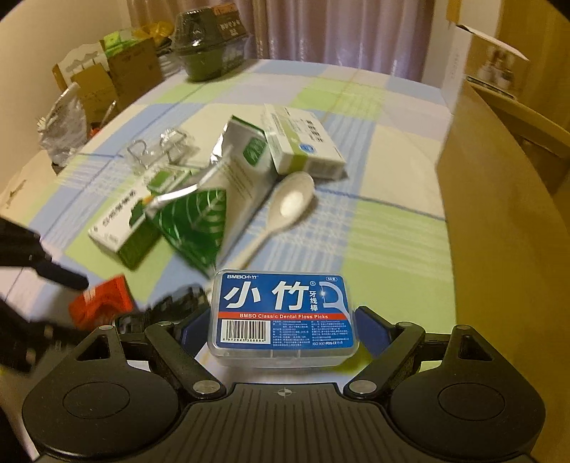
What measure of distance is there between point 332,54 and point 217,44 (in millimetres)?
1050

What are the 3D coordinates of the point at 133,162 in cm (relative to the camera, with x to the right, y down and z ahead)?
(-19.1, -10.6, 28.9)

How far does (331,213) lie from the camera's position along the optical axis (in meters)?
0.249

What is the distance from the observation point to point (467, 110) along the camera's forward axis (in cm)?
18.4

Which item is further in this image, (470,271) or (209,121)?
(209,121)

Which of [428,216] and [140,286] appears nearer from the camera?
[140,286]

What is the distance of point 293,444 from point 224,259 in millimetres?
190

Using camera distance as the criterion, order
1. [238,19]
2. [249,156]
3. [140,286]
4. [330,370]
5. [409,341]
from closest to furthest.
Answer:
[409,341] < [330,370] < [140,286] < [249,156] < [238,19]

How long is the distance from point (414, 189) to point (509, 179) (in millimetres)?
147

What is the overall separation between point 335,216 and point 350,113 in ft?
0.728

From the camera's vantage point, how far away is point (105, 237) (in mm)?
203

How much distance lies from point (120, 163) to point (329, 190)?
295mm

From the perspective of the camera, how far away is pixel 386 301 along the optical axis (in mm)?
194

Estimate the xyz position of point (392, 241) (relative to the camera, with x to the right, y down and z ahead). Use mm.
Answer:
(98, -5, 228)

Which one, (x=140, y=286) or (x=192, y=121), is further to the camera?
(x=192, y=121)

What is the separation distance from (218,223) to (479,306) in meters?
0.210

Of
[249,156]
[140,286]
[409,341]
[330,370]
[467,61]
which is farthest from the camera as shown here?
[467,61]

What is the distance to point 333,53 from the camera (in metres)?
1.141

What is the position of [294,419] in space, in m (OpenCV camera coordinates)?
(0.002, 0.036, 0.048)

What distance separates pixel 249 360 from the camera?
4.41 inches

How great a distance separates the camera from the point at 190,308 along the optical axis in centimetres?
18.4

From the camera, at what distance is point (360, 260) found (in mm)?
218

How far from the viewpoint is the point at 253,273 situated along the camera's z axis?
5.30 inches
